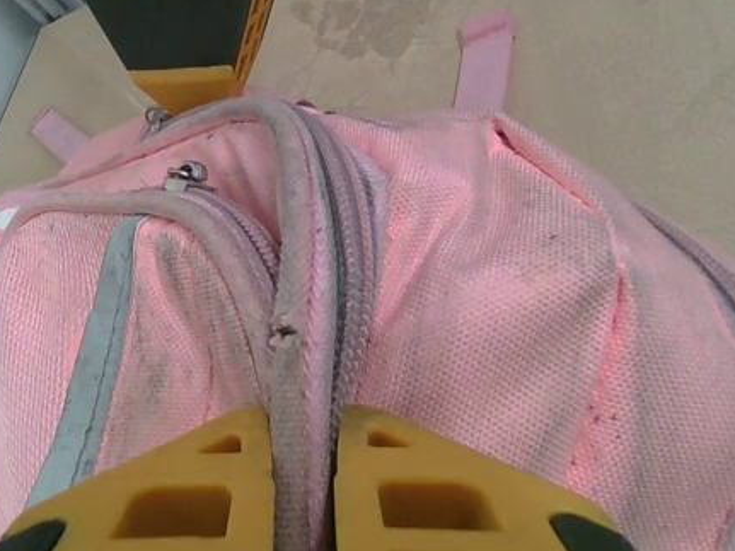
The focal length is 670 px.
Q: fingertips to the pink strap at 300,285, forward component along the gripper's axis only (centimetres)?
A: roughly 1.0 cm
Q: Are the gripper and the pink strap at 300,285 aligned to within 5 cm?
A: yes
